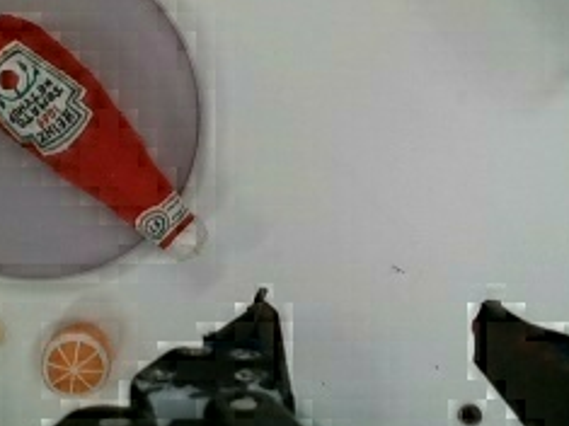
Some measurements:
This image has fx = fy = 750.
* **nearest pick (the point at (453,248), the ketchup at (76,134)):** the ketchup at (76,134)
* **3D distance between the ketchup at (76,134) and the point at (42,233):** 10 cm
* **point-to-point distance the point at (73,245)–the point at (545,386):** 44 cm
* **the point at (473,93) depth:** 57 cm
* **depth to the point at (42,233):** 54 cm
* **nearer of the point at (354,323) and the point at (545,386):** the point at (545,386)
